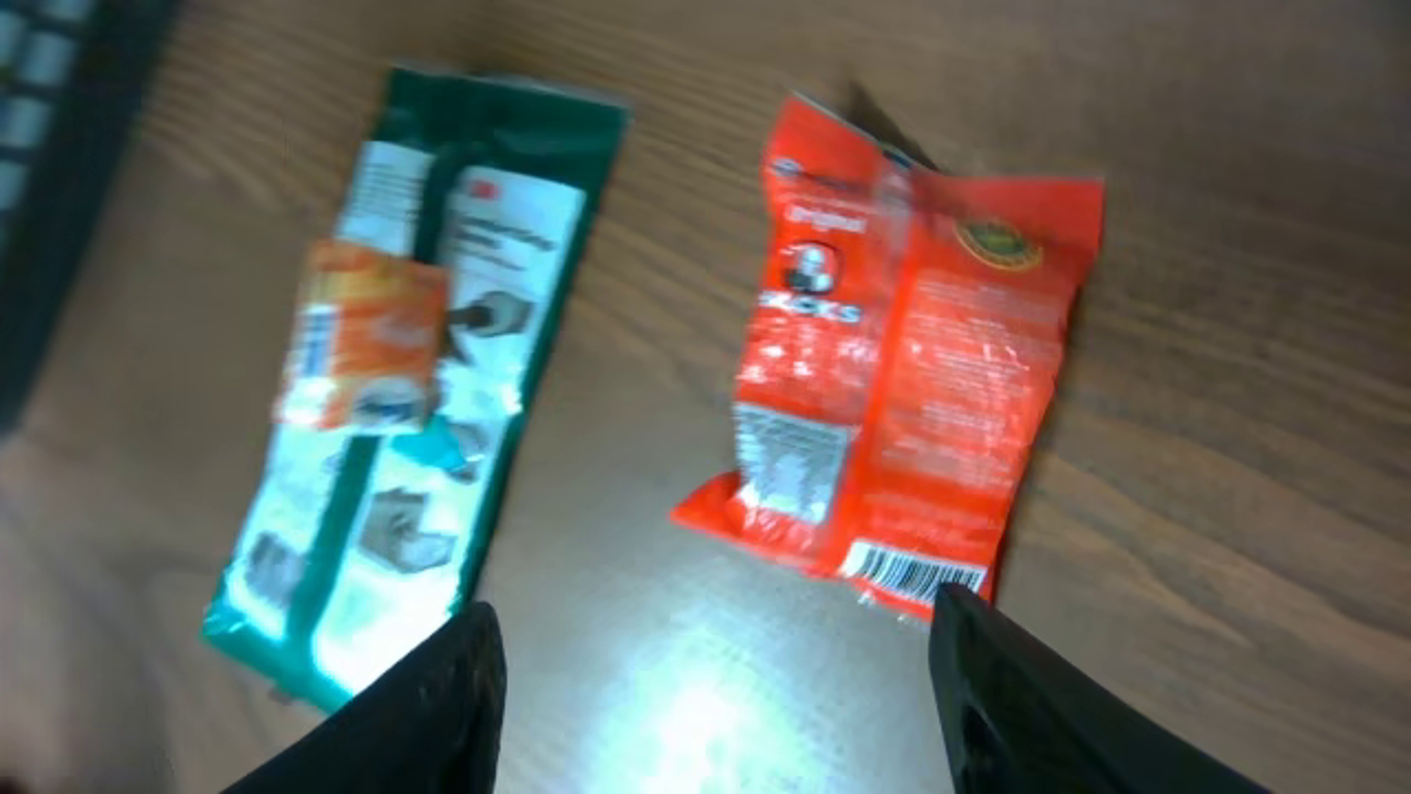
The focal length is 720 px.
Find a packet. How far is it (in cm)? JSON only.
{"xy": [929, 263], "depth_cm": 21.8}
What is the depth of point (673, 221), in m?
0.292
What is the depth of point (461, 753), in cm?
8.3
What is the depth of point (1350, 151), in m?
0.214
